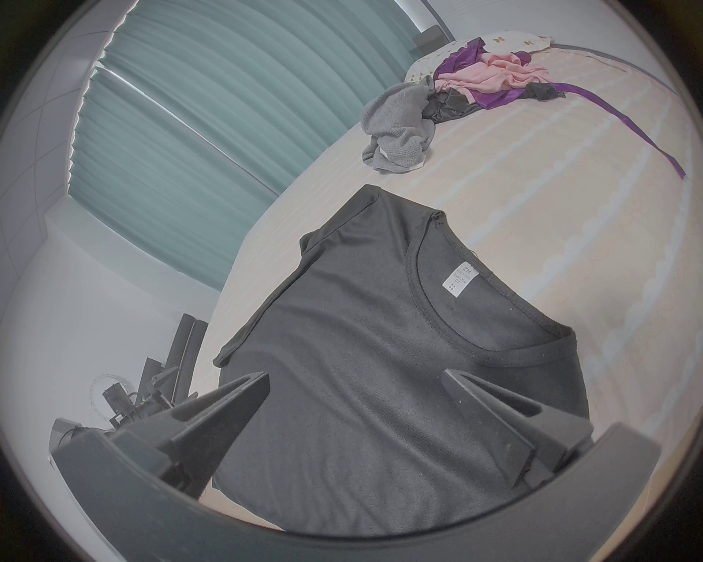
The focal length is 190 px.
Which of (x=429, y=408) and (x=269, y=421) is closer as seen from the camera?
(x=429, y=408)

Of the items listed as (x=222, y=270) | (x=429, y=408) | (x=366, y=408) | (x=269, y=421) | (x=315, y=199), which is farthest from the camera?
(x=222, y=270)

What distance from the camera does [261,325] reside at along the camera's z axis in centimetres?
37.8

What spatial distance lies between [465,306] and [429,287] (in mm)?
41

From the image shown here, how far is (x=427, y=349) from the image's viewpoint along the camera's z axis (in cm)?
15.0

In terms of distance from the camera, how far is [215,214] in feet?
4.99

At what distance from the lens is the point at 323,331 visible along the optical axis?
243mm

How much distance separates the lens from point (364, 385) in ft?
0.56

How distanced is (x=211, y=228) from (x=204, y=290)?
94.1 centimetres

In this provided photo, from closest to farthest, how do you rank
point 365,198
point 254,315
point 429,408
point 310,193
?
point 429,408 → point 365,198 → point 254,315 → point 310,193

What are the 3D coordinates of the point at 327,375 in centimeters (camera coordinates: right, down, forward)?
(-2.7, 10.9, 20.4)

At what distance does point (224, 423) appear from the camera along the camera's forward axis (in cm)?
5.3

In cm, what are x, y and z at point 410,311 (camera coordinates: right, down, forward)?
(5.8, 2.9, 17.8)

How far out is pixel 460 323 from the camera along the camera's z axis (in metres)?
0.14

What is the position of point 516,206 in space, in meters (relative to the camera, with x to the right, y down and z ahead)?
(0.170, -0.076, 0.149)

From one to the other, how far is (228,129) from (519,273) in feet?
5.89

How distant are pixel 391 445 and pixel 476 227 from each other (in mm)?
220

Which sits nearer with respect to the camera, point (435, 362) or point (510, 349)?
point (510, 349)

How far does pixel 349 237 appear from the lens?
0.30 meters

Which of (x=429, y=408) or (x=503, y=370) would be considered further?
(x=429, y=408)

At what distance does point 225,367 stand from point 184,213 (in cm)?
188.8

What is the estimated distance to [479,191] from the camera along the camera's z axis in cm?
18.8

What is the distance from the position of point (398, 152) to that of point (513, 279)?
0.26m
